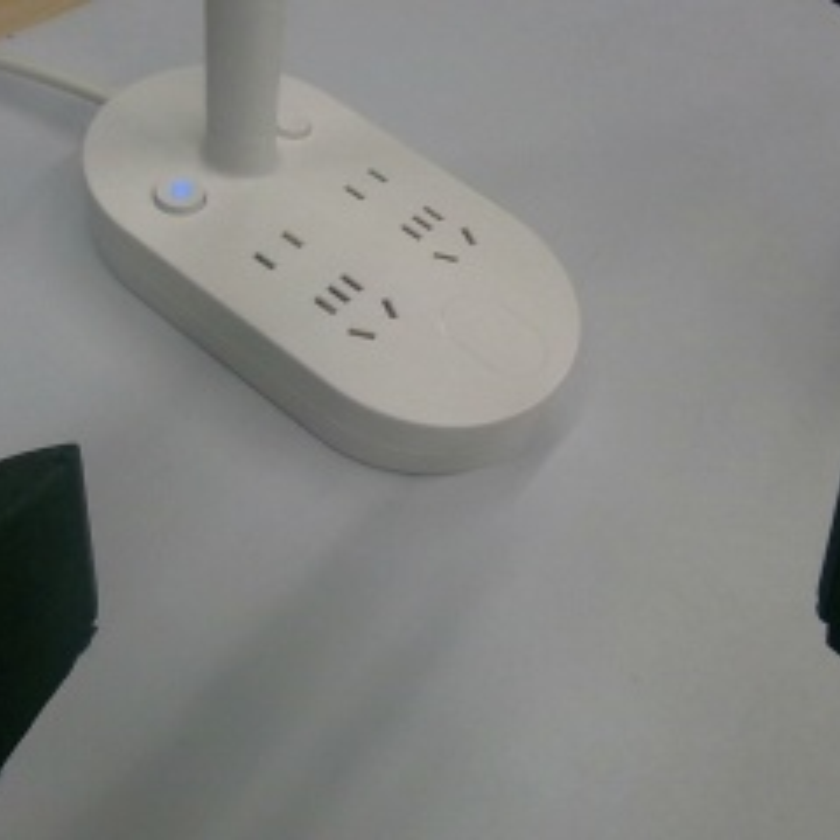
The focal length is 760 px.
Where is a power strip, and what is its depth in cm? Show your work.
Pixel: (355, 281)
Edges: (98, 115), (541, 410)
Size in the image = √((541 − 98)² + (410 − 115)²) = 532 px
Actual size ≈ 17.4 cm
Distance from the camera = focal length × actual size ÷ size in the image = 760 × 17.4 ÷ 532 = 24.9 cm
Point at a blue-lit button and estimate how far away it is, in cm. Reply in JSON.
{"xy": [176, 194], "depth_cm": 23.6}
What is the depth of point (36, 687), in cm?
7.6
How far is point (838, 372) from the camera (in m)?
0.297
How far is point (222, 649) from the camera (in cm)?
20.1
